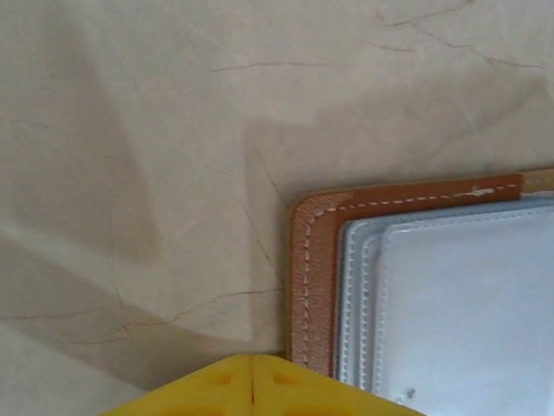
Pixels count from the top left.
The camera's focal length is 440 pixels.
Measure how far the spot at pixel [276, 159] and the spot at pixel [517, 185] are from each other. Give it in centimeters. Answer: 5.9 cm
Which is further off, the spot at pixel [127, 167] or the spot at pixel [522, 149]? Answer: The spot at pixel [522, 149]
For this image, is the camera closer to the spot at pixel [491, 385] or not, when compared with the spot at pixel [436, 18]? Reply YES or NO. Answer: NO
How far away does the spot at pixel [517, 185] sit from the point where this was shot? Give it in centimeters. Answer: 10.7 cm
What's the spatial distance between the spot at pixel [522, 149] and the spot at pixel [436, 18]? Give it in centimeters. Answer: 4.0 cm
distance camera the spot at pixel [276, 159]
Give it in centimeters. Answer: 9.3 cm
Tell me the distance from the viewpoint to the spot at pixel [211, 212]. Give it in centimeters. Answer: 9.2 cm
